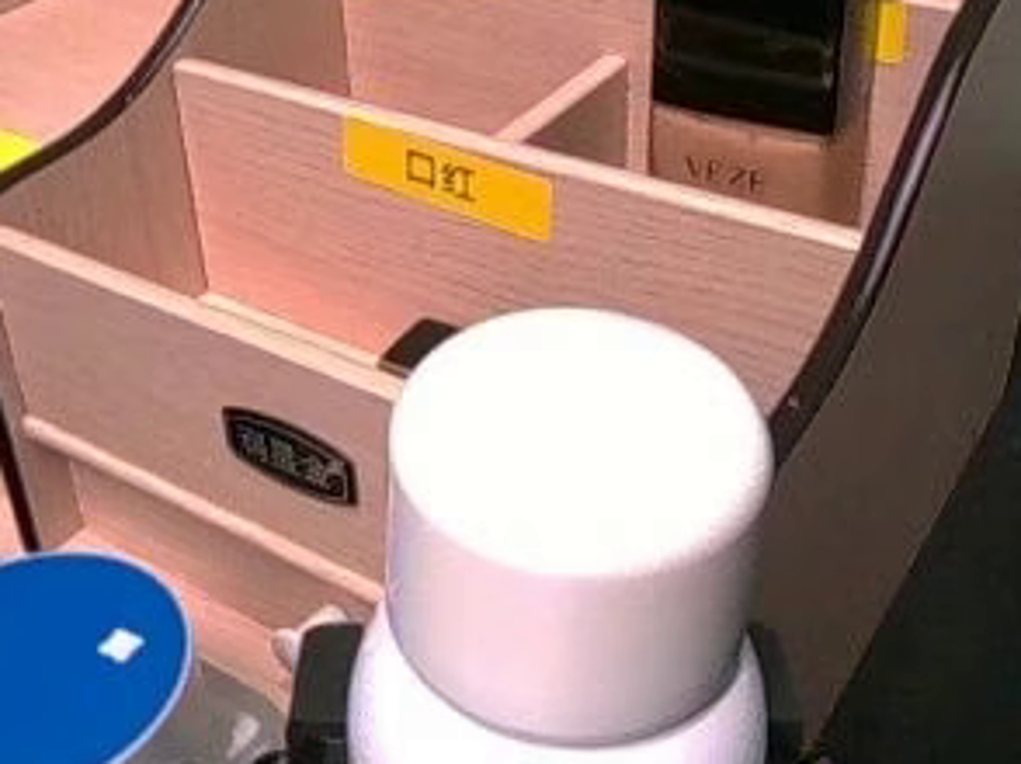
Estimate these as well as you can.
Which is nearest the camera out of the white cap at (x=581, y=456) and the bright blue lid? Answer: the white cap
How far back from the lens is the white bottle at (x=560, y=689) in cm? Round it. Spell it out. Answer: twelve centimetres
need width of the white cap at (x=581, y=456)
[cm] Round it. Spell it out. Answer: three centimetres
